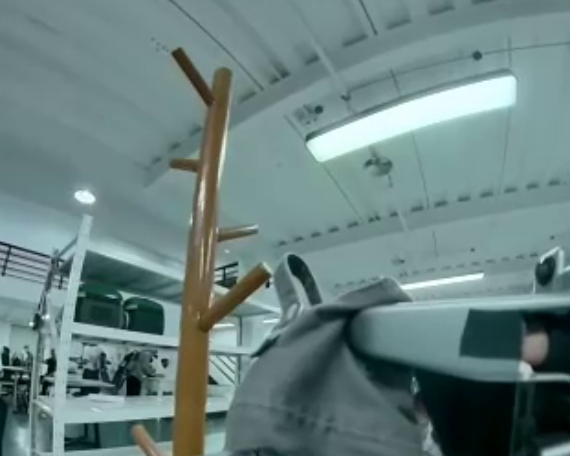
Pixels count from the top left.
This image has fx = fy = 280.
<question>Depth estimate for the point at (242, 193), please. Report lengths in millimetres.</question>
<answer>Approximately 2575 mm</answer>
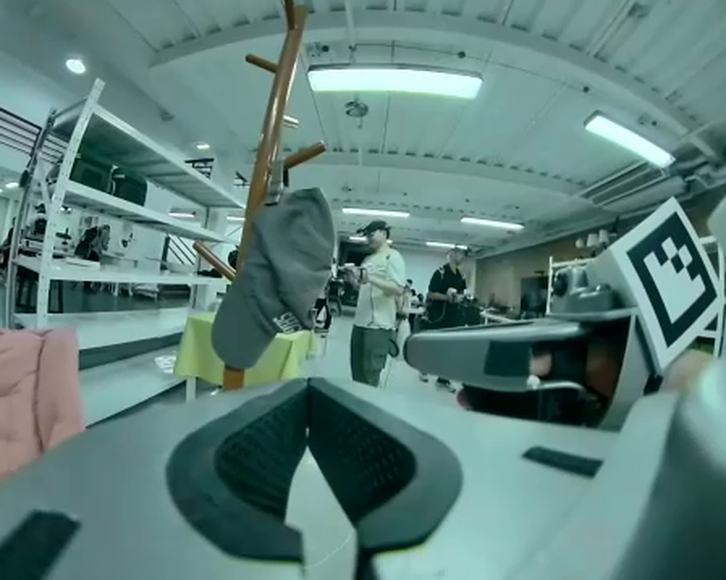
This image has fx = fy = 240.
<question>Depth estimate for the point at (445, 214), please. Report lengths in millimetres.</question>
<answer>Approximately 4710 mm</answer>
